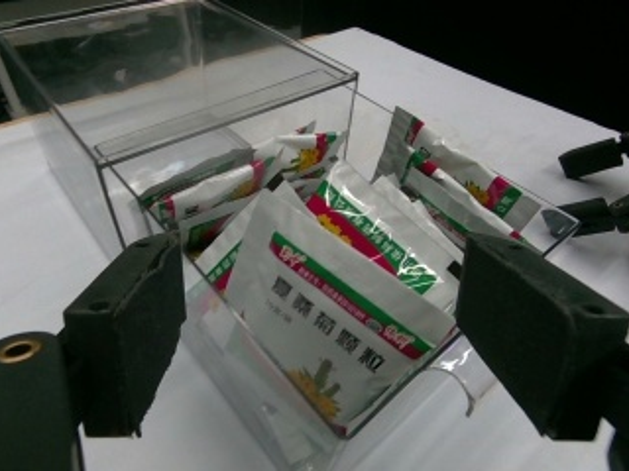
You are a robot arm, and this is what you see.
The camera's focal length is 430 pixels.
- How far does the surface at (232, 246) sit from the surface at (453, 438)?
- 14.8cm.
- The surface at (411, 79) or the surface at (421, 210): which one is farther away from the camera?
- The surface at (411, 79).
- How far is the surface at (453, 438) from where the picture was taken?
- 21.8cm.
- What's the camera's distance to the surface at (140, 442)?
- 19.9cm.
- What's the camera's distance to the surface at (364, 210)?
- 17.0cm.
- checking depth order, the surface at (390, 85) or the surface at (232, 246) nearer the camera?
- The surface at (232, 246).
